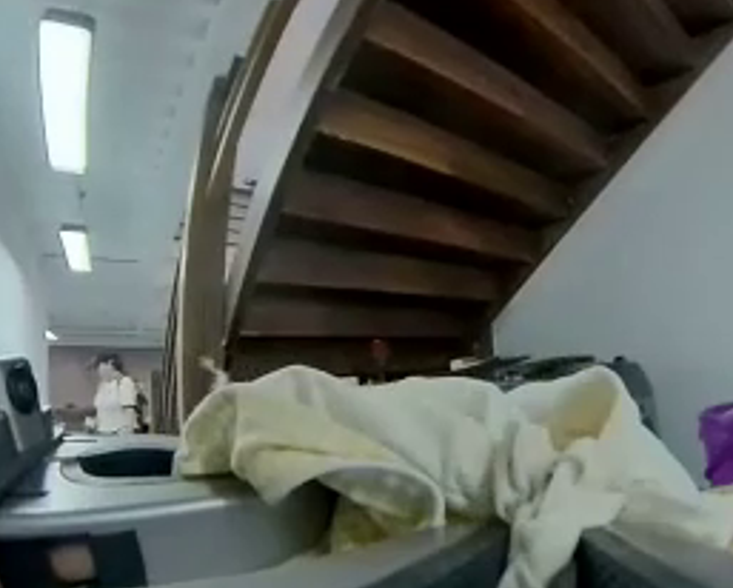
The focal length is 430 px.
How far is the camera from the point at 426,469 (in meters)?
0.107

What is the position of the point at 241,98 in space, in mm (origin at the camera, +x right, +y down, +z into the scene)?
(-439, -628, 1448)

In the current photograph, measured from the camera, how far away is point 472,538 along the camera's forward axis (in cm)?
9.3

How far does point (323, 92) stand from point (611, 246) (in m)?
1.213

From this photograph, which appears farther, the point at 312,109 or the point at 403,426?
the point at 312,109

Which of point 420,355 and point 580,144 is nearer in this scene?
point 580,144

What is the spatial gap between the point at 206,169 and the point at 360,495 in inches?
70.04

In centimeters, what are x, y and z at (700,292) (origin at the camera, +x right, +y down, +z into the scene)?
(115.8, -1.9, 120.0)

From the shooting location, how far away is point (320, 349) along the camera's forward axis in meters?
1.976

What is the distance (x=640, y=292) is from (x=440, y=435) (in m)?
1.642

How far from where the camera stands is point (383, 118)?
4.092 feet

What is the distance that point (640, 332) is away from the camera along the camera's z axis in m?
1.395

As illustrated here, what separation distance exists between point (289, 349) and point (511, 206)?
3.608 ft

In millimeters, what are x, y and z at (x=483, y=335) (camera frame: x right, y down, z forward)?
(588, 213, 2161)

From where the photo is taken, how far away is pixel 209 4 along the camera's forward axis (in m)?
1.669

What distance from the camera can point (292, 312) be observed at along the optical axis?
172.5 centimetres

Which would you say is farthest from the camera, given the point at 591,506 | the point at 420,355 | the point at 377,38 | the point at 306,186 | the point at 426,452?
the point at 420,355

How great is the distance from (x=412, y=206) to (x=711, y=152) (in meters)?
1.135

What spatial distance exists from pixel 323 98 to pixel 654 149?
48.73 inches

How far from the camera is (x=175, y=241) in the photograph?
3830 millimetres

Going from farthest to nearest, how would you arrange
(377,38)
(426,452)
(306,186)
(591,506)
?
(306,186) > (377,38) > (426,452) > (591,506)

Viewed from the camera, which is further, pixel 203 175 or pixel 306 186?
pixel 203 175

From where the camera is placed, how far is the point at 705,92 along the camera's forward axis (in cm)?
118.9
